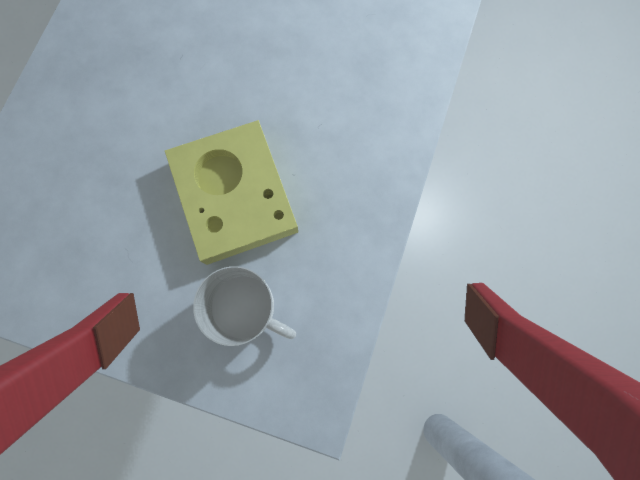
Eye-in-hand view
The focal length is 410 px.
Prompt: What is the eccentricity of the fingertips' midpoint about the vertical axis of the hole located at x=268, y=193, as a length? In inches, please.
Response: 5 in

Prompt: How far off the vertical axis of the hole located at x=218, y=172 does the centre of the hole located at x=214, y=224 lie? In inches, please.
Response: 2 in

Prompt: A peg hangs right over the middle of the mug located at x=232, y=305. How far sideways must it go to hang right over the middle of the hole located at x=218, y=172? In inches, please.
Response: 6 in

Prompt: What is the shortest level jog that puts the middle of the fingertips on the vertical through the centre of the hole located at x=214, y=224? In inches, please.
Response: 5 in

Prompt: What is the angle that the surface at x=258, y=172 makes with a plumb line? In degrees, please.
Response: 90°

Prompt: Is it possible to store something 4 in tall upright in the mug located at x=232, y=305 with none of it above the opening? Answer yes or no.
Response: no

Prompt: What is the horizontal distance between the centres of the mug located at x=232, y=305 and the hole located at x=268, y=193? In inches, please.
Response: 5 in

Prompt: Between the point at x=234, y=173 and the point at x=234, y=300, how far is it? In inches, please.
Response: 6 in

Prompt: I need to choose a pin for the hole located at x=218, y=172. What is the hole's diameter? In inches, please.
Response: 2 in

